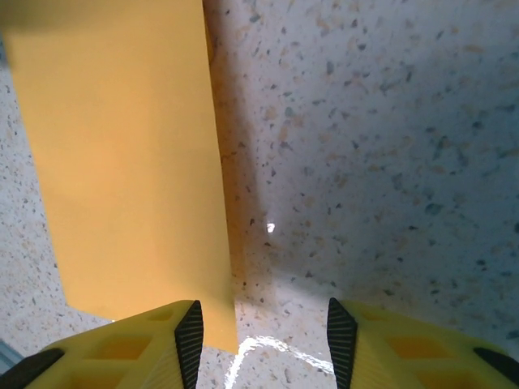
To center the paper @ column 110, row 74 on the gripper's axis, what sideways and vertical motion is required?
left by 5.4 cm and up by 6.2 cm

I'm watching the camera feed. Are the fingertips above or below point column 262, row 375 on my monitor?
above

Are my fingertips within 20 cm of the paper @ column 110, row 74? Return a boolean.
true

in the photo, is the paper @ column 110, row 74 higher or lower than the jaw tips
higher

